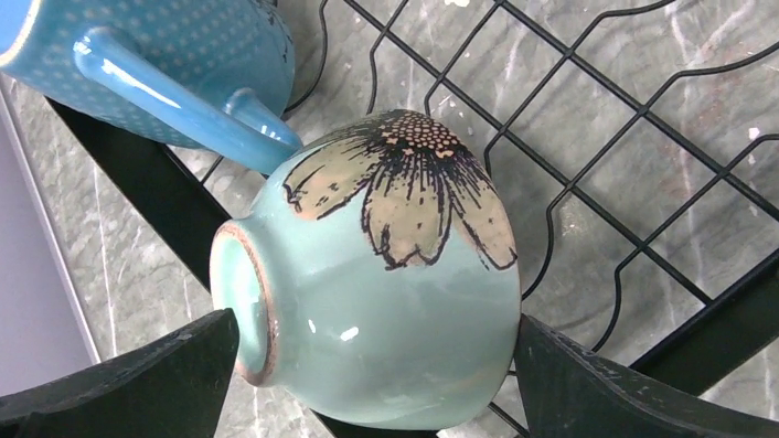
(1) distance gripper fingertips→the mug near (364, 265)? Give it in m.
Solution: 0.03
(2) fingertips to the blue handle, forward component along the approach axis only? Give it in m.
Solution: 0.07
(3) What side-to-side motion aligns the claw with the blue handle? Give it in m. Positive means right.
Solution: -0.05
